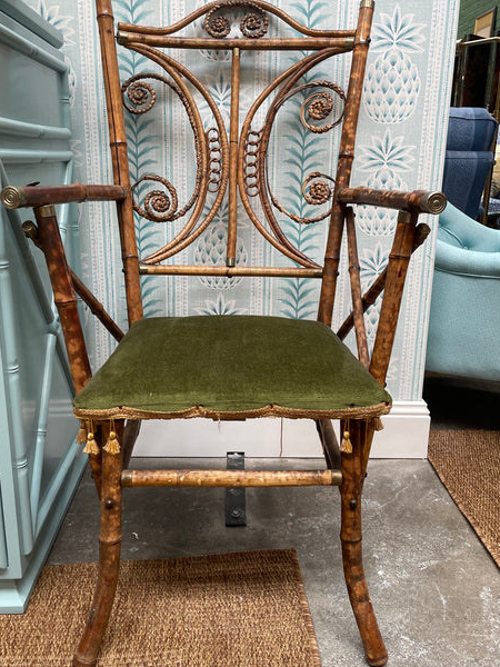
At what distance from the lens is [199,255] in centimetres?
160

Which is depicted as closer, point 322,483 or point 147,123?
point 322,483

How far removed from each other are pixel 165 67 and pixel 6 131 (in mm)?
474

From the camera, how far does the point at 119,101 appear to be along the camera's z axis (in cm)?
130

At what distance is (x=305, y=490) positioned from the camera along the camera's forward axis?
162 cm

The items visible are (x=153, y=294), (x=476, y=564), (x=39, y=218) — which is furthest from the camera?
(x=153, y=294)

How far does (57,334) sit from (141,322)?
204mm

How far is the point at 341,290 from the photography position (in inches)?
65.4

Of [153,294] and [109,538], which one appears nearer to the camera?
[109,538]

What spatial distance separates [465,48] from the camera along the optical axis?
3404 millimetres

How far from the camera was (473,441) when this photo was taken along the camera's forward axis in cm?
188

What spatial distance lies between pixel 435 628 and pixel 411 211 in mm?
778

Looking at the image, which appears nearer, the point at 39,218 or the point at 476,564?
the point at 39,218

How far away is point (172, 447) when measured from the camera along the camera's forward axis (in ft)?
5.71

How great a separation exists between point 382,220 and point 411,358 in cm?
41

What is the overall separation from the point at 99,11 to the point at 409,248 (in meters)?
0.84

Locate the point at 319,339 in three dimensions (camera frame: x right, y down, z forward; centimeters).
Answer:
(13, 1, 114)

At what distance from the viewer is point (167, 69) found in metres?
1.34

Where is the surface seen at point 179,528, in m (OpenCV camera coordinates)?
(-0.17, 0.47, 1.43)

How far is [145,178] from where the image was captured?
1386mm

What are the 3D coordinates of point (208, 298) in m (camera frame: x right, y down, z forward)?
(-0.12, -0.10, 1.64)

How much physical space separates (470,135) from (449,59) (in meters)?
0.82

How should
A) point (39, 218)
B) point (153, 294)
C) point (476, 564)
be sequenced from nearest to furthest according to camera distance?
1. point (39, 218)
2. point (476, 564)
3. point (153, 294)
